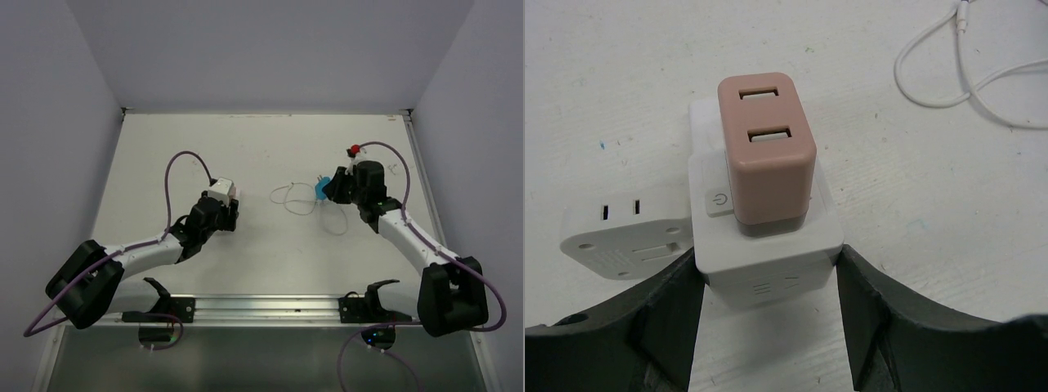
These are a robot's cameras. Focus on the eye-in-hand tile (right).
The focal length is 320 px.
I need to know whether the pink plug at x=766, y=151 is less than 40 mm from the hand's fingertips.
A: Yes
B: No
-> B
How far back from the lens is the socket at x=766, y=245?
A: 84 mm
B: 60 mm
C: 119 mm
-> C
